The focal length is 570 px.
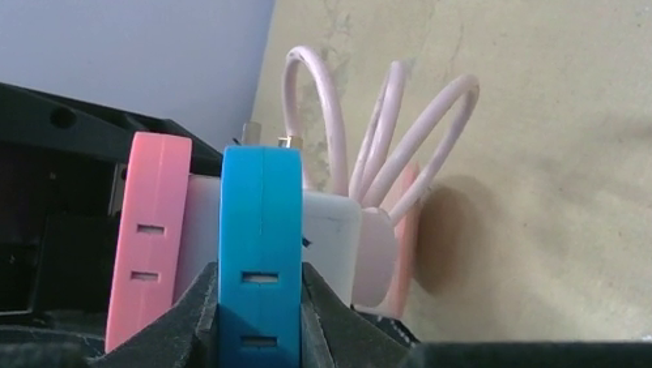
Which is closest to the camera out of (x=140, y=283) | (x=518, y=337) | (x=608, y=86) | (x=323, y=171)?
(x=140, y=283)

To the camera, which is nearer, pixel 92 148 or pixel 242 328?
pixel 242 328

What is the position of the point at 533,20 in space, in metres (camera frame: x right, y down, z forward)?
(0.121, -0.096, 0.340)

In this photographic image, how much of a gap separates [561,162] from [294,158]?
239 millimetres

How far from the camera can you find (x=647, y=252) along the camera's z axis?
0.27m

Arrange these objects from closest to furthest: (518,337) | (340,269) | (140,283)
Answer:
(140,283) → (340,269) → (518,337)

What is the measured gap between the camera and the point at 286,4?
0.69 meters

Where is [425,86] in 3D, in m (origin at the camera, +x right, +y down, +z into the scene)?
(0.072, -0.073, 0.427)

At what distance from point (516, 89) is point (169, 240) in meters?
0.26

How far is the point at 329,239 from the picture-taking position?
0.19 metres

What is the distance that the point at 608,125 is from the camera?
0.962ft

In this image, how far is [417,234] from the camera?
41.9 cm

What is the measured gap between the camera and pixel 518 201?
340 mm

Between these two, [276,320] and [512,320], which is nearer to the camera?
[276,320]

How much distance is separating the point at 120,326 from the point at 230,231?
0.201 ft

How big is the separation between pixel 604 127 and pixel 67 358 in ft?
1.00

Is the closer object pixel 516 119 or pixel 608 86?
pixel 608 86

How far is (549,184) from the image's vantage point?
0.32m

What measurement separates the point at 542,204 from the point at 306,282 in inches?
9.45

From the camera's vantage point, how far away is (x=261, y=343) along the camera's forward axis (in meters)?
0.09

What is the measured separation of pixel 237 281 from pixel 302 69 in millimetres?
539

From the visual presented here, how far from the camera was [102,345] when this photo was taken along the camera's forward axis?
198mm

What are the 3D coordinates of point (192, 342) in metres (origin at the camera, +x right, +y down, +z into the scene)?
(-0.020, 0.024, 0.085)
